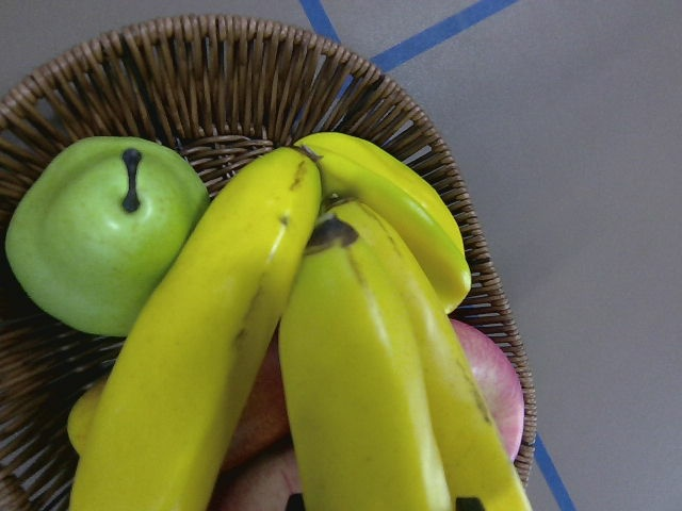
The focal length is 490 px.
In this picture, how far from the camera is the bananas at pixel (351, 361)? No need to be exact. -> About 13 centimeters.
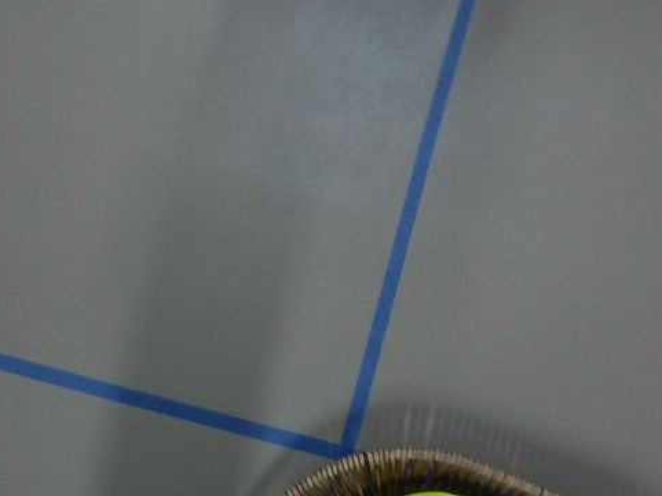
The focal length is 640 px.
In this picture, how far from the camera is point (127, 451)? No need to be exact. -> About 41 centimeters.
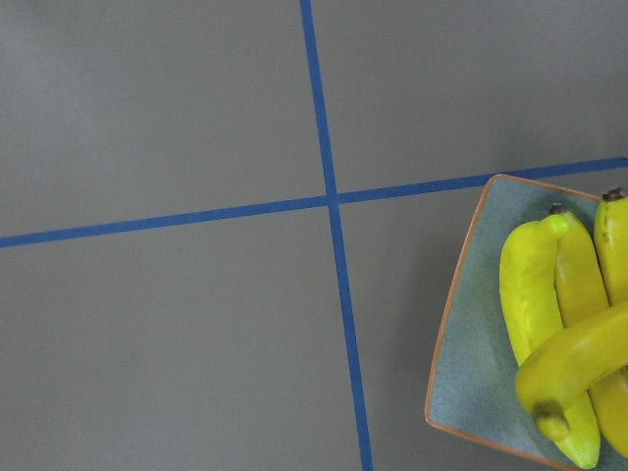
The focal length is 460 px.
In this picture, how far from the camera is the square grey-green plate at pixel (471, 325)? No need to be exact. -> About 36 centimeters.
